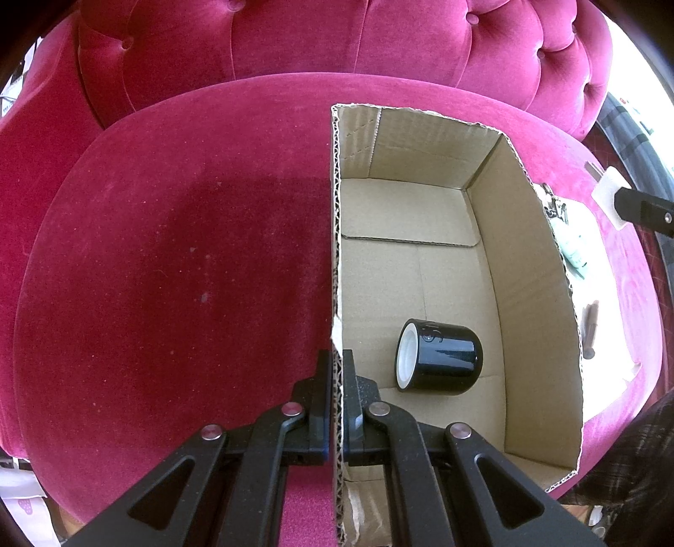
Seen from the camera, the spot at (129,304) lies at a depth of 0.135 m.
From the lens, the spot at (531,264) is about 0.116 m away.
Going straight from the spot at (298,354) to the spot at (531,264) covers 0.143 m.
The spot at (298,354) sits 0.133 m from the camera.
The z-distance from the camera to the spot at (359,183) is 0.170 m.
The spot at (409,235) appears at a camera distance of 0.159 m.
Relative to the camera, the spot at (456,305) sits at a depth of 0.147 m.
